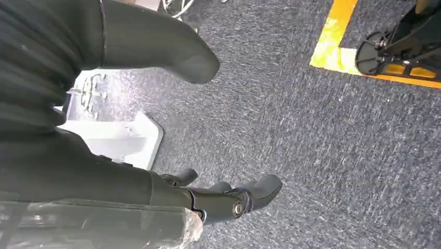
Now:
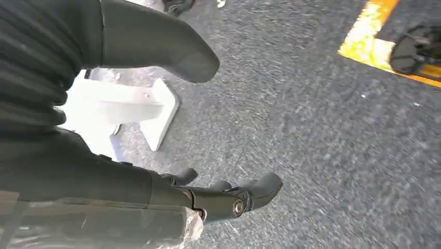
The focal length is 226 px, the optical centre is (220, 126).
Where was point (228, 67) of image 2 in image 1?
[208, 91]
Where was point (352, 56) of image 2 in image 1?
[323, 66]
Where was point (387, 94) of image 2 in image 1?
[360, 95]
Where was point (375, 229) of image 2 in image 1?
[377, 226]
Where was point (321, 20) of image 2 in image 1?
[289, 37]
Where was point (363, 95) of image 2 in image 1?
[339, 99]
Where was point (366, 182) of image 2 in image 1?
[359, 181]
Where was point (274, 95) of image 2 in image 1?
[257, 111]
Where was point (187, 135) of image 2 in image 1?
[175, 164]
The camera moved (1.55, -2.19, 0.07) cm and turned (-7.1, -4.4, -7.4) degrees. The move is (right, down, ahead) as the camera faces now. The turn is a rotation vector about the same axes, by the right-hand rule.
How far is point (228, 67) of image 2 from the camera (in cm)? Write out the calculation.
Match in image 1: (208, 91)
Lens distortion: small
Without the rotation = (208, 91) rotated by (7.1, 4.4, 7.4) degrees = (232, 62)
Shift in y = 62 − 67 = -5 px, too small to triangulate
Depth ≈ 94.9 cm
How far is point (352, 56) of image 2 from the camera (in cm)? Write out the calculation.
Match in image 1: (323, 66)
Lens distortion: small
Without the rotation = (323, 66) rotated by (7.1, 4.4, 7.4) degrees = (359, 48)
Shift in y = 48 − 56 = -8 px, too small to triangulate
Depth ≈ 60.4 cm
